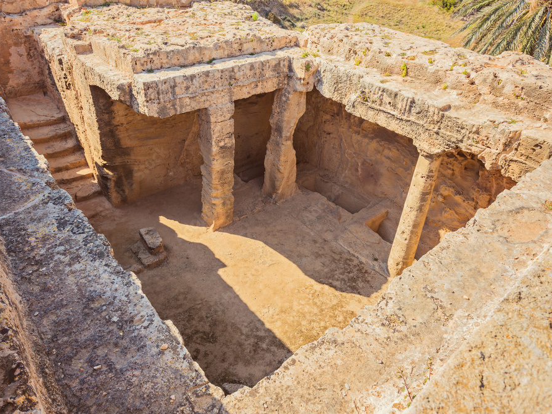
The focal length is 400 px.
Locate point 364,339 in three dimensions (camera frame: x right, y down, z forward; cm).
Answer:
(73, 110, 330)

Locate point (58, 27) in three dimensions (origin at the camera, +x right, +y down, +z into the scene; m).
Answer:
(-5.73, -4.74, 10.31)

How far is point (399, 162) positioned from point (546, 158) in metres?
4.38

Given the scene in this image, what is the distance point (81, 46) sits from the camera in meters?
7.94

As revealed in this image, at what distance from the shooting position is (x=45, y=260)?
3051 mm

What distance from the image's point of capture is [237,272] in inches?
325

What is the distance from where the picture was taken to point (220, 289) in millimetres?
7886

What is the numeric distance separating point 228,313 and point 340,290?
7.61 ft

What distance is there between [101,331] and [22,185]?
1957 mm

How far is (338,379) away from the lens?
3.09 metres

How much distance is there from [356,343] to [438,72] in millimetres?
5018

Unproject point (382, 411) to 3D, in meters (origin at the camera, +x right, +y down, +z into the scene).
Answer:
(0.75, 1.44, 2.80)

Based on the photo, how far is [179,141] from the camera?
992 centimetres

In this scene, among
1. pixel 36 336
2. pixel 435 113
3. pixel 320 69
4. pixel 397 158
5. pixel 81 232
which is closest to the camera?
pixel 36 336

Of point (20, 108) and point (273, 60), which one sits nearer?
point (273, 60)

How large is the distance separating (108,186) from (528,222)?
336 inches

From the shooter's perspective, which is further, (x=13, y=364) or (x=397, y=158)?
(x=397, y=158)

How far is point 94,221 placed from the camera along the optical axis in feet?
30.6

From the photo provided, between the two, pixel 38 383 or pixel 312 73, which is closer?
pixel 38 383

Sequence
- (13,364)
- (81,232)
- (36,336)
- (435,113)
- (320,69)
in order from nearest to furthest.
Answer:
1. (13,364)
2. (36,336)
3. (81,232)
4. (435,113)
5. (320,69)

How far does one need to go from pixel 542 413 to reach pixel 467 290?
1423mm

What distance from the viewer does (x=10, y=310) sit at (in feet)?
7.72

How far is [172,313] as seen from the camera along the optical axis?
24.2 ft
